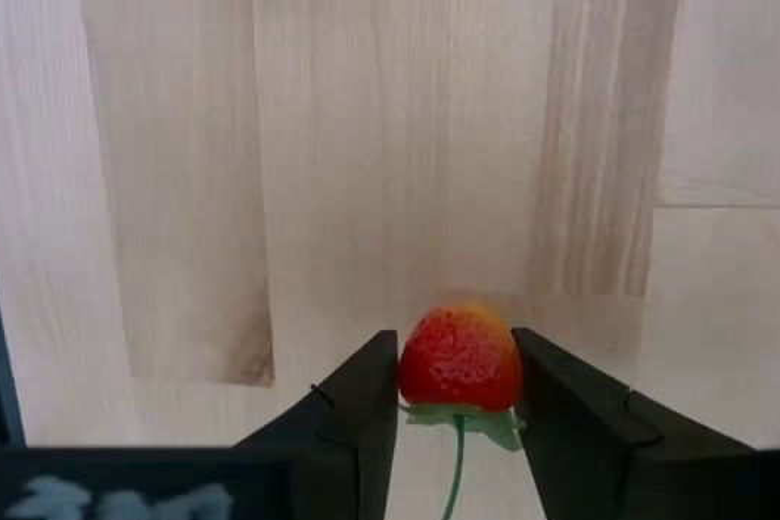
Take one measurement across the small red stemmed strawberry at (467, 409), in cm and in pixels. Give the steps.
Physical span ≈ 2.0 cm
Opposite edges: (422, 423), (519, 395)
Span in pixels = √((519 - 422)² + (423 - 395)²) = 101 px
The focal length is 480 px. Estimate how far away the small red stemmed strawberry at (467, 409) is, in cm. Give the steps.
Distance from the camera = focal length · physical span / span in pixels = 480 · 2.0 / 101 = 9.5 cm
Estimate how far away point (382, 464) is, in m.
0.079
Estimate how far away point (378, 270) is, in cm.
11.9
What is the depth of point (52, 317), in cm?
14.0
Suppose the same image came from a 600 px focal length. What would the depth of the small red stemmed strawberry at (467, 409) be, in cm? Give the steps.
Distance from the camera = focal length · physical span / span in pixels = 600 · 2.0 / 101 = 11.9 cm
